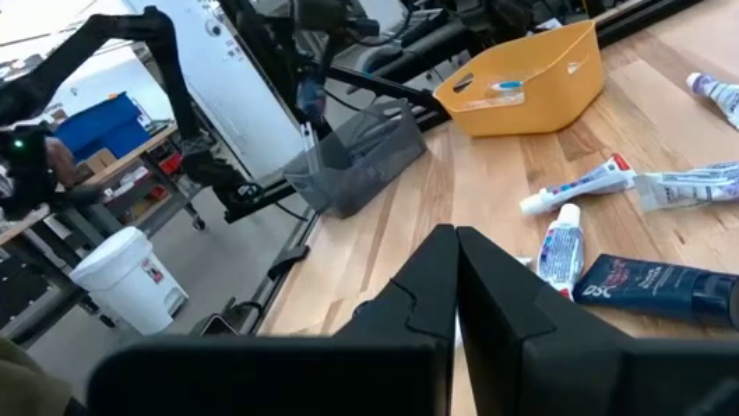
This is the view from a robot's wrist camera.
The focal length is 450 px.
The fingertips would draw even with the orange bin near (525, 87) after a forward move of 15.8 inches.
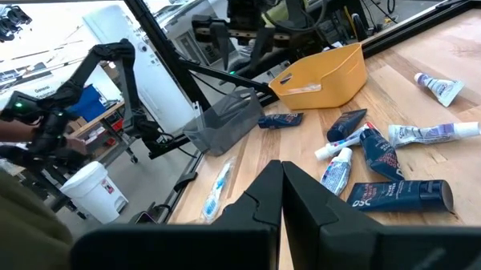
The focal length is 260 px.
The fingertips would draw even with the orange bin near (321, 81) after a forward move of 15.8 inches.
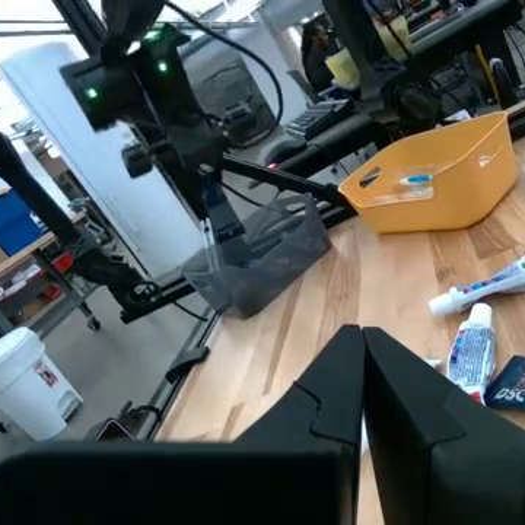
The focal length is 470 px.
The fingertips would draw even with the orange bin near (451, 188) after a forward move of 15.8 inches.
